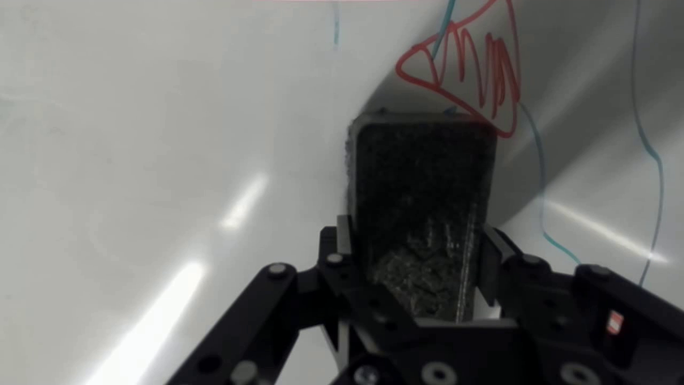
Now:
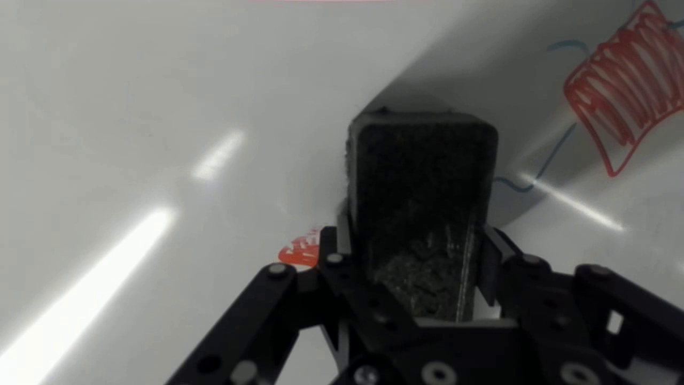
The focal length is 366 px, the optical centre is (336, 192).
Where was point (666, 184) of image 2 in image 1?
out of view
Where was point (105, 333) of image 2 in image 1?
out of view
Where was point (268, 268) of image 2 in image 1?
on the gripper
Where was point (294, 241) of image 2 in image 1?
out of view
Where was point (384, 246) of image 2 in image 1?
moved
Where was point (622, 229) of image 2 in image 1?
out of view
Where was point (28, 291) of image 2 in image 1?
out of view
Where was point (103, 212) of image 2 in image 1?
out of view
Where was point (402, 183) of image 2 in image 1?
moved
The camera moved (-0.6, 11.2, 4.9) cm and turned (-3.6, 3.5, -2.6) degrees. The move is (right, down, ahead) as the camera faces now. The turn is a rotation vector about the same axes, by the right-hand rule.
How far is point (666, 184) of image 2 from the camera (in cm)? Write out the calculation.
Match in image 1: out of view, so can't triangulate
Depth by eye: about 16.7 cm
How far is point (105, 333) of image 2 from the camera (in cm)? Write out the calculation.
Match in image 1: out of view, so can't triangulate
Depth by eye: about 18.2 cm
